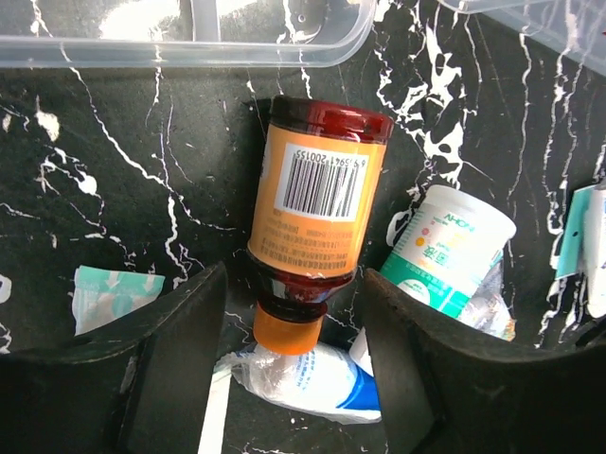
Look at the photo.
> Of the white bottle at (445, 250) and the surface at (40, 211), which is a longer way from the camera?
the white bottle at (445, 250)
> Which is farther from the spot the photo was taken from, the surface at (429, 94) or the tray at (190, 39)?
the surface at (429, 94)
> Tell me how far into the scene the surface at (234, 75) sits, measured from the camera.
14 cm
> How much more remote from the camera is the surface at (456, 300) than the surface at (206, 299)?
5 cm
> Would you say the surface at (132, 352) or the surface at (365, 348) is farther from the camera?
the surface at (365, 348)
